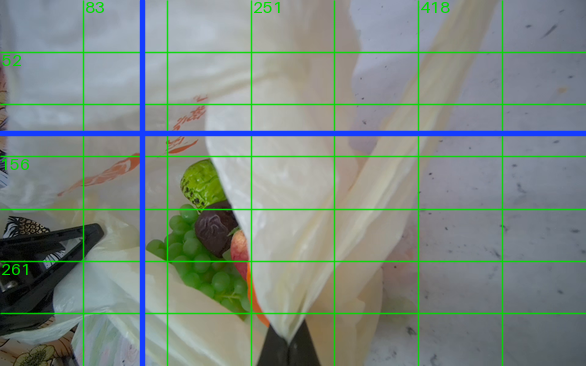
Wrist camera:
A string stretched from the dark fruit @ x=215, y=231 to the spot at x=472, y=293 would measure 20 cm.
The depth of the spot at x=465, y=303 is 13 cm.
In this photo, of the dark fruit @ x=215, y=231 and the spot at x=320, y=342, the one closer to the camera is the spot at x=320, y=342.
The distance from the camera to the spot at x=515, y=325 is 11 cm.
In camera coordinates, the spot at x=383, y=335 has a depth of 14 cm.
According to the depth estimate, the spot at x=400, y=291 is 15 cm from the camera.
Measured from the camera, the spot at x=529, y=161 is 13 cm away.
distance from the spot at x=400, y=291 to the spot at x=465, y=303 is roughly 4 cm
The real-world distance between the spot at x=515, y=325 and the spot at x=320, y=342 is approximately 11 cm.
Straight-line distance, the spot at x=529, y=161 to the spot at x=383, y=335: 14 cm.
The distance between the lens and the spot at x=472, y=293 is 13 cm.
